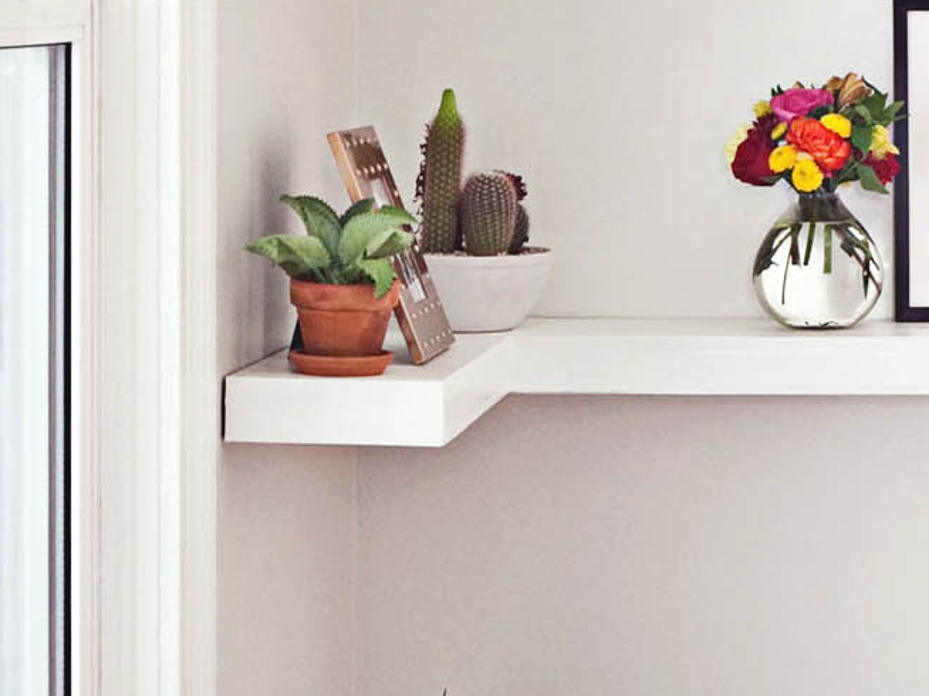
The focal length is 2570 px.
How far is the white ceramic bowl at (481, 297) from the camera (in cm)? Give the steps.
Edges: (425, 264), (551, 259)
Actual size ≈ 13.7 cm
Size in pixels = √((551 − 425)² + (264 − 259)²) = 126 px
Distance from the camera = focal length × actual size ÷ size in pixels = 2570 × 13.7 ÷ 126 = 279.4 cm
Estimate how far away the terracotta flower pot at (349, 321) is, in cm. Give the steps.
Edges: (289, 297), (396, 297)
Actual size ≈ 10.0 cm
Size in pixels = 396 − 289 = 107 px
Distance from the camera = focal length × actual size ÷ size in pixels = 2570 × 10.0 ÷ 107 = 240.2 cm
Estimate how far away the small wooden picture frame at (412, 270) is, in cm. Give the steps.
Edges: (349, 129), (437, 358)
Actual size ≈ 24.9 cm
Size in pixels = √((437 − 349)² + (358 − 129)²) = 245 px
Distance from the camera = focal length × actual size ÷ size in pixels = 2570 × 24.9 ÷ 245 = 261.2 cm
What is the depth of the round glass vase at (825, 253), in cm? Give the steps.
Edges: (818, 193), (818, 329)
Actual size ≈ 15.2 cm
Size in pixels = 329 − 193 = 136 px
Distance from the camera = focal length × actual size ÷ size in pixels = 2570 × 15.2 ÷ 136 = 287.2 cm
